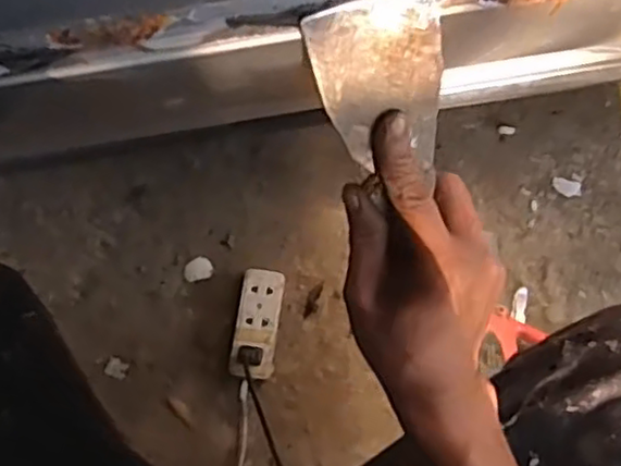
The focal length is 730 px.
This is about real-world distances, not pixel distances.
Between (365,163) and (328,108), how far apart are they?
39 millimetres

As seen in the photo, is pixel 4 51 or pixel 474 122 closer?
pixel 4 51

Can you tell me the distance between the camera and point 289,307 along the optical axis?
0.804 meters

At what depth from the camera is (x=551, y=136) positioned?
0.828 m

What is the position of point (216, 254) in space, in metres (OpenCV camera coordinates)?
(-0.104, 0.024, 0.817)

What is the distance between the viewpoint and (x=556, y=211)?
81.0cm

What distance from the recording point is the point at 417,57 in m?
0.338

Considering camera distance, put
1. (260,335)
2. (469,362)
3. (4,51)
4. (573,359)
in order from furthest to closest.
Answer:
(260,335), (573,359), (469,362), (4,51)

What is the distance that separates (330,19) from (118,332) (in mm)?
569

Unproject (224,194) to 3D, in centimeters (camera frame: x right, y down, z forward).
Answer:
(-9.7, -4.3, 82.5)

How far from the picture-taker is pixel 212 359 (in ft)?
2.630

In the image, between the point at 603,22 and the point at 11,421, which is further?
the point at 11,421

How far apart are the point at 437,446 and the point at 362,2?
0.225m

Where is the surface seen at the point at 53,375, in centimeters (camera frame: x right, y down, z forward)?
(-19.0, 10.5, 54.6)

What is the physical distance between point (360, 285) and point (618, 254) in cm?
52.2

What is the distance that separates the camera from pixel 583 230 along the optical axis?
2.642 feet

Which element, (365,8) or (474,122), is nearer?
(365,8)

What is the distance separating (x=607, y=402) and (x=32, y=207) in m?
0.641

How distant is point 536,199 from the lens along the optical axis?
81.4 centimetres

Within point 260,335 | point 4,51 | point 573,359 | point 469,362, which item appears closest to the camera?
point 4,51

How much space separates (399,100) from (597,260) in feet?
1.744

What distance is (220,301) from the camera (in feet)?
2.662

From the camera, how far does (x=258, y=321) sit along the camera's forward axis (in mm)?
777
